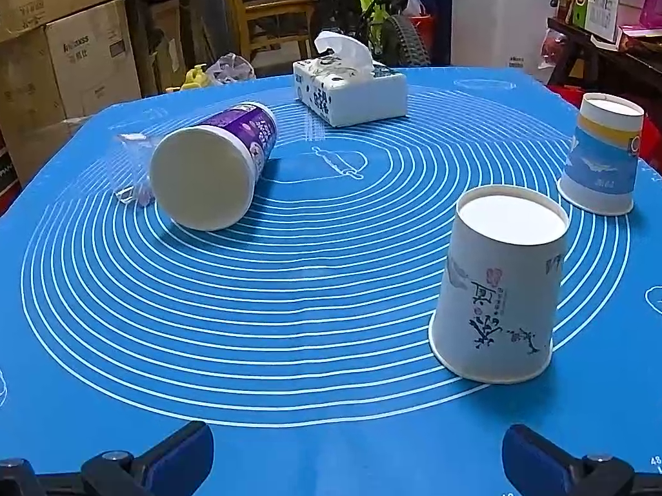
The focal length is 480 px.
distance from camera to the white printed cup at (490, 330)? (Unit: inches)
8.4
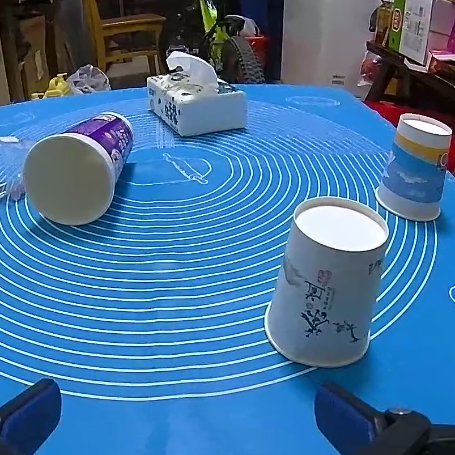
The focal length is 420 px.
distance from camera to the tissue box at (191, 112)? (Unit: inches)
18.6
